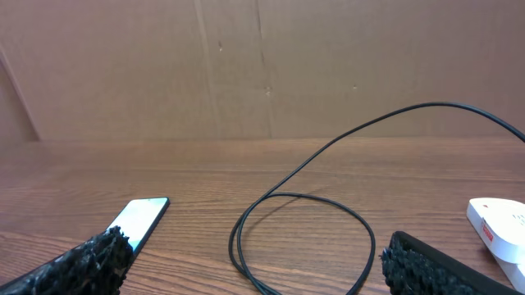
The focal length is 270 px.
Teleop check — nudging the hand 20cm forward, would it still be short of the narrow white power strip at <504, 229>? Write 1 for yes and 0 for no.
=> 0
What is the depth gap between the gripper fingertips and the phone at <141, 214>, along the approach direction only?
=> ~27.3cm.
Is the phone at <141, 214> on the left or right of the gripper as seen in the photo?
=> Left.
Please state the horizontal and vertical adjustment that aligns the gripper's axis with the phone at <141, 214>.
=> Left 19.5cm, down 20.9cm.
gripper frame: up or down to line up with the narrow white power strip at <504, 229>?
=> Down.
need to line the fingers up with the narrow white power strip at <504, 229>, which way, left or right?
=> Right.
